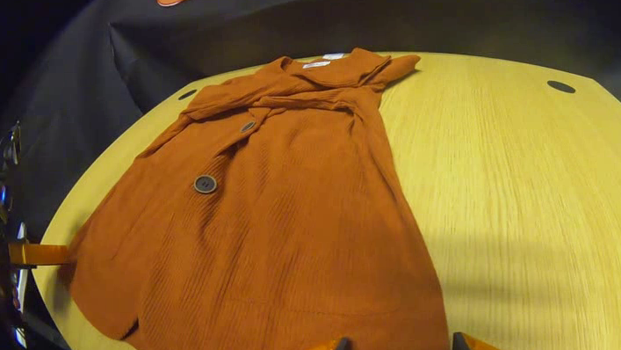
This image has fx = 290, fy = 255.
### What's the camera depth reading for the surface at x=343, y=108 in centimetres? Answer in a sentence.
That's 35.0 centimeters.

### Distance of the surface at x=526, y=183 from the lens in centimetres? Tell me briefly.
Roughly 19.0 centimeters from the viewpoint.

### Camera-to-surface at x=316, y=53 range in centimetres? Answer in a sentence.
I'd say 64.7 centimeters.

### How far back from the lens is the surface at x=291, y=288 in centimetres? Tell me briefly.
17.3 centimeters.

### Give me the direct distance from the surface at x=316, y=53 to the surface at x=526, y=183. Give it in centimetres. Answer in a sentence.
I get 60.3 centimeters.

